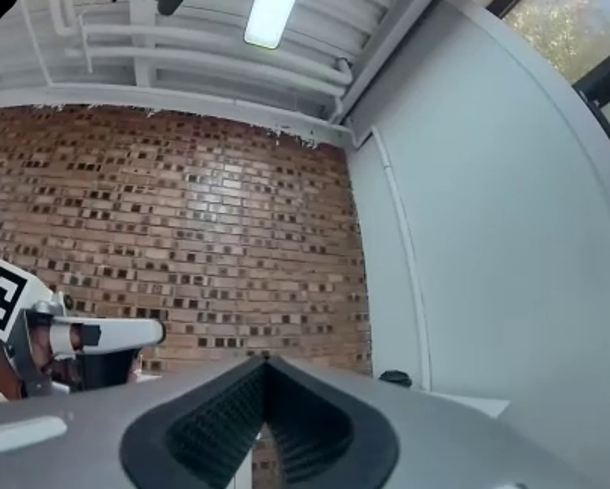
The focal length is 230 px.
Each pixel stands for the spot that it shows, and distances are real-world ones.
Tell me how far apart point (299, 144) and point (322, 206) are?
1.768 feet

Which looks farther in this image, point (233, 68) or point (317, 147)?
point (317, 147)

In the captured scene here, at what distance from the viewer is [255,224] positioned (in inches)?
50.52

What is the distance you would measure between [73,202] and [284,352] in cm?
141.2

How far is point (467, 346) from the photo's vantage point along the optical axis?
835 mm

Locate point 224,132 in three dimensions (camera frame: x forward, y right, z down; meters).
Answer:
(1.411, -0.538, -0.783)

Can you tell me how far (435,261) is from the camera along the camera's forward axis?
1.049m

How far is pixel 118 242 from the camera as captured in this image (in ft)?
3.002

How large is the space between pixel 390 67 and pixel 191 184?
1566 millimetres

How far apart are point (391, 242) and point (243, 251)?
0.854 m

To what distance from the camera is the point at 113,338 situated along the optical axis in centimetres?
14.7

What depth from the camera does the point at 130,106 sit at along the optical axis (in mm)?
1163

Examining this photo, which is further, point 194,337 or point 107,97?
point 107,97

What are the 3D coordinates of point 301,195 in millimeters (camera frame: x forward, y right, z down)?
(1495, -21, -325)

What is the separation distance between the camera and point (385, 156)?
4.581 feet

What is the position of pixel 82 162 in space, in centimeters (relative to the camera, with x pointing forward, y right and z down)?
(91.9, -128.8, -49.8)

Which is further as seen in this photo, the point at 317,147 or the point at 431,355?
the point at 317,147

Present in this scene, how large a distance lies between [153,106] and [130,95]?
0.188 metres

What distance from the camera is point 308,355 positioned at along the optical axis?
116.8 cm

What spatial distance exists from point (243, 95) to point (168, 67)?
678mm

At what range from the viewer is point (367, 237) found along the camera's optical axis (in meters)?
1.534
